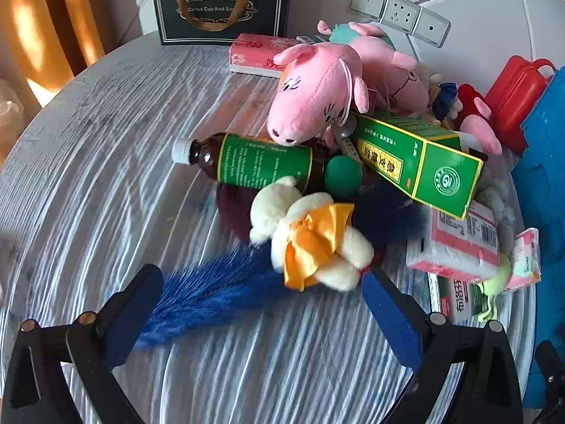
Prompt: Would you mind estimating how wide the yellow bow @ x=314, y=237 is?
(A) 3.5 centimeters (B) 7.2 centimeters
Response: A

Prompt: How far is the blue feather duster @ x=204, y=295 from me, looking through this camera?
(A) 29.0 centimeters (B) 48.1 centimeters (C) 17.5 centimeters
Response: C

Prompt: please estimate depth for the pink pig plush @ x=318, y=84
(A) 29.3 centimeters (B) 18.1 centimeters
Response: B

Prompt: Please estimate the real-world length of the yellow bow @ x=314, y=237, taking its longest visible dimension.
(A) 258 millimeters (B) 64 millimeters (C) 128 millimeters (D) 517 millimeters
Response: B

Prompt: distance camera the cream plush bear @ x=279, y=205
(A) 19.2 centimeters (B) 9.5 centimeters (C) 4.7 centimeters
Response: A

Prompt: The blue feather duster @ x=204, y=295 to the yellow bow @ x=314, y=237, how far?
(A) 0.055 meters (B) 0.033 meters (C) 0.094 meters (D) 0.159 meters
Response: C

